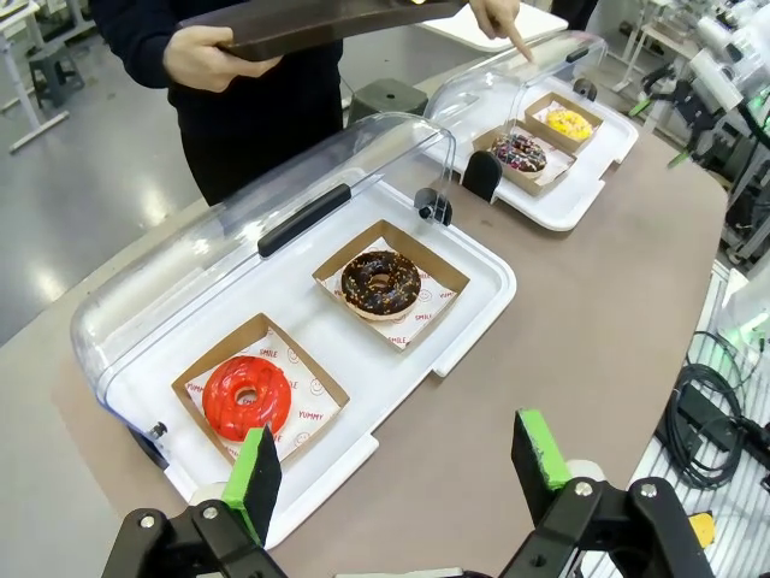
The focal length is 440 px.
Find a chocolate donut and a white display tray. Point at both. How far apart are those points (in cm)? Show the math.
Chocolate donut: at (380, 279), depth: about 50.6 cm
White display tray: at (378, 376), depth: about 46.8 cm
Gap in the image plane: about 10.6 cm
Depth gap = 50.6 - 46.8 = 3.8 cm
Total distance = sqrt(gap in the image plane^2 + depth gap^2) = sqrt(10.6^2 + 3.8^2) = 11.3 cm
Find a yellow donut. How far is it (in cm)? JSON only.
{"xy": [566, 121], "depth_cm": 73.8}
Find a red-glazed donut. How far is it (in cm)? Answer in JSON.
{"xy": [242, 373], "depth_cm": 42.1}
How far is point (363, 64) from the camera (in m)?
2.491
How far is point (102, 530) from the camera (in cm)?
93.8
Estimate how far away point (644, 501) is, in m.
0.082
